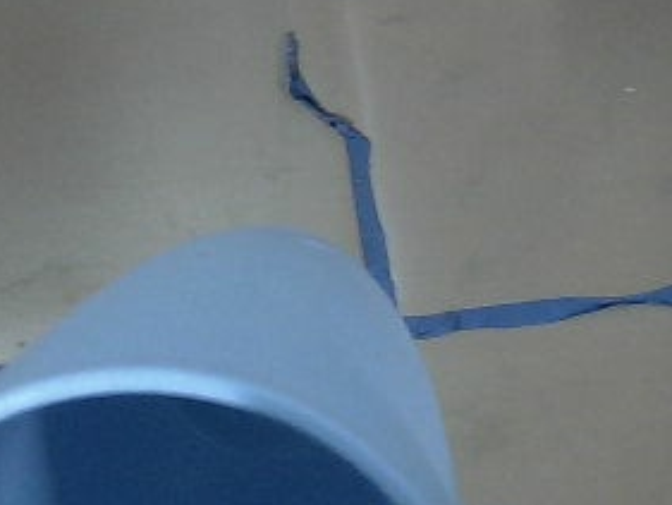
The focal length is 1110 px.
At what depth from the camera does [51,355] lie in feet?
0.477

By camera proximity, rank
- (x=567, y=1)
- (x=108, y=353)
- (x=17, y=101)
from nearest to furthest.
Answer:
(x=108, y=353) < (x=567, y=1) < (x=17, y=101)

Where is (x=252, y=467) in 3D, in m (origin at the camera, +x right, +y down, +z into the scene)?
(-0.017, 0.044, 0.234)

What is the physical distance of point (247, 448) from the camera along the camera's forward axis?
0.237 metres

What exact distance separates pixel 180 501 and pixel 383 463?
9.6cm

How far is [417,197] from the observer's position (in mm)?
420

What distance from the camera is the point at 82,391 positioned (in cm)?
13.0

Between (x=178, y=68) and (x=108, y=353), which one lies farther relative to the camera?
(x=178, y=68)

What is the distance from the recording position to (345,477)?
0.755ft

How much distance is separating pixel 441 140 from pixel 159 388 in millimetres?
294

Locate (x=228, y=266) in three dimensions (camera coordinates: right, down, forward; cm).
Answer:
(-1.9, 0.2, 19.6)

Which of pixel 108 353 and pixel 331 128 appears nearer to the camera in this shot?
pixel 108 353

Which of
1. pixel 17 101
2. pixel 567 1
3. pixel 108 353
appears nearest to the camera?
pixel 108 353

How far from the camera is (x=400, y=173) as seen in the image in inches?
16.45

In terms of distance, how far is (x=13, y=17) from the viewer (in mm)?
413

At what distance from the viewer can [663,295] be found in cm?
42.3

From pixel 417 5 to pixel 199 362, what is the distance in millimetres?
289

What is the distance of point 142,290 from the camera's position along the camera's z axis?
0.585ft

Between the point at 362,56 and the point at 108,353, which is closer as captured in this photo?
the point at 108,353

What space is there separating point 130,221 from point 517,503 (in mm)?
192

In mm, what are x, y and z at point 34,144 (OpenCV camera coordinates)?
(-115, -41, 426)

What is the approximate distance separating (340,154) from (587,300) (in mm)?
111

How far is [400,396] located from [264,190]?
26.4 centimetres
